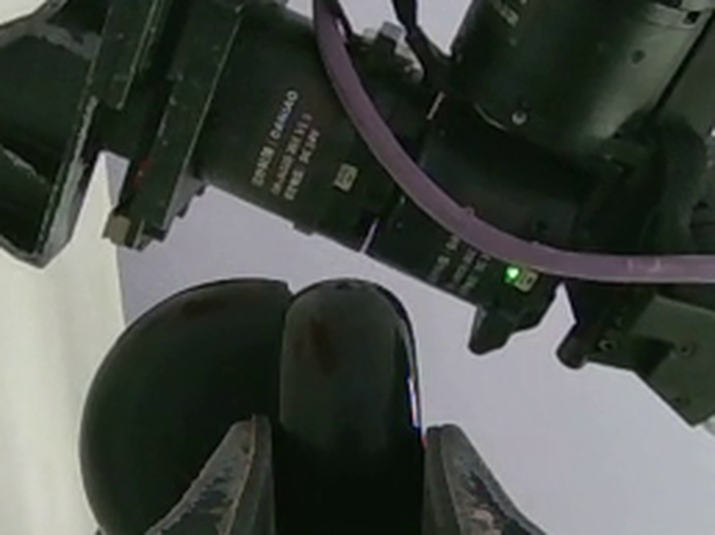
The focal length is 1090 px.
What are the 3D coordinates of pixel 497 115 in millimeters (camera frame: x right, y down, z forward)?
(36, -40, 283)

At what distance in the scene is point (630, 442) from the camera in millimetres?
829

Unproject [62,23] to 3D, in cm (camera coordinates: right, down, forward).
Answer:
(-7.4, -6.1, 27.3)

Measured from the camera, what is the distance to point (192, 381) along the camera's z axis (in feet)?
0.501

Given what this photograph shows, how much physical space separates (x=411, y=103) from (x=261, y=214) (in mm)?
499

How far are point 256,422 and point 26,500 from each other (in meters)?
0.390

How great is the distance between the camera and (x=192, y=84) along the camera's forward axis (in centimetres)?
28.6

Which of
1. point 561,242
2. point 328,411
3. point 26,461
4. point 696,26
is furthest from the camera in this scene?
point 26,461

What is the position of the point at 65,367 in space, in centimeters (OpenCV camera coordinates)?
(-15.7, 5.4, 57.9)

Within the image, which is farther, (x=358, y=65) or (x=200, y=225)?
(x=200, y=225)

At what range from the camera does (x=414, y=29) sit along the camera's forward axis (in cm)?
29.8

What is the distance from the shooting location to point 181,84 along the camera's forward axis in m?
0.286

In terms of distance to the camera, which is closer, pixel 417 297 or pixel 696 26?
pixel 696 26

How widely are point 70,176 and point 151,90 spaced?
1.22 inches

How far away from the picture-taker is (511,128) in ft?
0.934

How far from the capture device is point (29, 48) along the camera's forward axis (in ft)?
0.921

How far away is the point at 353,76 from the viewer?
0.959ft

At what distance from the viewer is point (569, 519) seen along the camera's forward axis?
33.11 inches

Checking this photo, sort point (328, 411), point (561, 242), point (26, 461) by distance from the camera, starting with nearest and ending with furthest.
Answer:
point (328, 411) → point (561, 242) → point (26, 461)

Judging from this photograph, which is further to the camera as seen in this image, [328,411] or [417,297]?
[417,297]

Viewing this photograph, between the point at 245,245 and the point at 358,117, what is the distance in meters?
0.514

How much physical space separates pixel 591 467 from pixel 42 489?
459mm

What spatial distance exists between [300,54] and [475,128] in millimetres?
52
